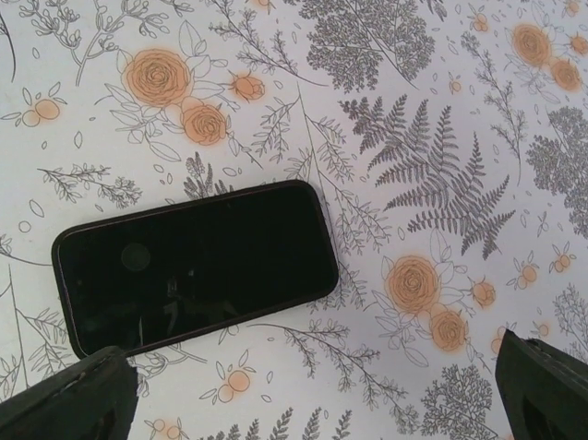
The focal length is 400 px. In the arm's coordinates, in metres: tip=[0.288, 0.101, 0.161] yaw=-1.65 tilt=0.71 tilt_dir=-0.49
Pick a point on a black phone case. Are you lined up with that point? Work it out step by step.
Black phone case: pixel (286, 184)
Where the gripper would land, going straight down: (245, 328)
Gap right in the image ~ 0.022 m
Gap up in the image ~ 0.089 m
Image right, in the arm's axes = (cos(yaw), sin(yaw)) = (cos(-1.65), sin(-1.65)) = (-0.079, -0.997)
Image up, in the arm's axes = (-sin(yaw), cos(yaw)) = (0.997, -0.079)
Move = gap right * image right + gap up * image up = 0.022 * (-0.079, -0.997) + 0.089 * (0.997, -0.079) = (0.087, -0.029) m
New position = tip + move = (0.288, 0.101) + (0.087, -0.029) = (0.375, 0.072) m
Distance to move = sqrt(0.087**2 + (-0.029)**2) = 0.092 m
Lined up (within 0.02 m)? 0.092 >= 0.02, so no
